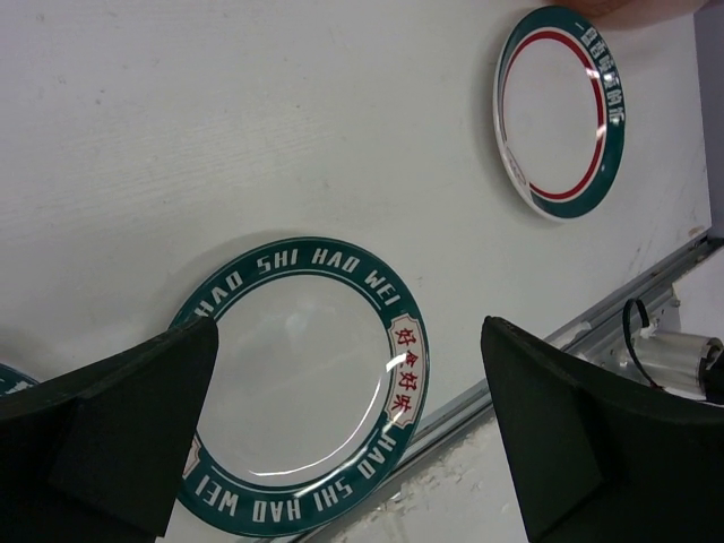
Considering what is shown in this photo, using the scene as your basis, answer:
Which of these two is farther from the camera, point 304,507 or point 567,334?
point 567,334

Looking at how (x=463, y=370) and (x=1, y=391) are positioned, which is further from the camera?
(x=463, y=370)

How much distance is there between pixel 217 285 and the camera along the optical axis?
259mm

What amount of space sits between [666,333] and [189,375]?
0.550 metres

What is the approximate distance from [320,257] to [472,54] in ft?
0.741

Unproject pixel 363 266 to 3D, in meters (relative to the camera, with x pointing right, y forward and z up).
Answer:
(-0.001, 0.310, 0.008)

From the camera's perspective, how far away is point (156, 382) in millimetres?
107

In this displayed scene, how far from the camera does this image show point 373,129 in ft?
1.070

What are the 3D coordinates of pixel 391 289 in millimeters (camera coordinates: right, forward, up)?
(20, 323, -9)

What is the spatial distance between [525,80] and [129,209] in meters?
0.354

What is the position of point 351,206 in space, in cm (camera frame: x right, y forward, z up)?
(-1.0, 32.1, 5.1)

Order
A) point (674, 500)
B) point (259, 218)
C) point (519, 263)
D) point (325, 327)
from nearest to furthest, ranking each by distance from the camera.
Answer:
point (674, 500) < point (259, 218) < point (325, 327) < point (519, 263)

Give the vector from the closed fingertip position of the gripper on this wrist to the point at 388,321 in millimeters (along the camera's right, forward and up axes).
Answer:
(23, 183, -17)

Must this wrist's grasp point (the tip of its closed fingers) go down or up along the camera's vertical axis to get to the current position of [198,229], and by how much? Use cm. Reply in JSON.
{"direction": "up", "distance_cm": 4.6}

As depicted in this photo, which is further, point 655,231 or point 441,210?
point 655,231

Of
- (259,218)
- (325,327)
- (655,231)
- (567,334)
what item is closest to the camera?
(259,218)

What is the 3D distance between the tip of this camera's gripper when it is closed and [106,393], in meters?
0.078

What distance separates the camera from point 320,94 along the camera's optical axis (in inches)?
11.91

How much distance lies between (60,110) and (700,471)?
28.7 cm

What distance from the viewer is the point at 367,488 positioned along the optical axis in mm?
322

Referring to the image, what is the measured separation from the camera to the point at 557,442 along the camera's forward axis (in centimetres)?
9.4

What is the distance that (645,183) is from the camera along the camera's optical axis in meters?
0.530

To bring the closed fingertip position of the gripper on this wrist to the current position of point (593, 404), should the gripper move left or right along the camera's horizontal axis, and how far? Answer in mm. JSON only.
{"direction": "right", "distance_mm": 47}

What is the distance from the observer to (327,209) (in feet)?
1.021

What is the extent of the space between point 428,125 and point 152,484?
12.47 inches

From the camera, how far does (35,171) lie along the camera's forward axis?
0.734 ft

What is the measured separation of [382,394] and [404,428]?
0.031m
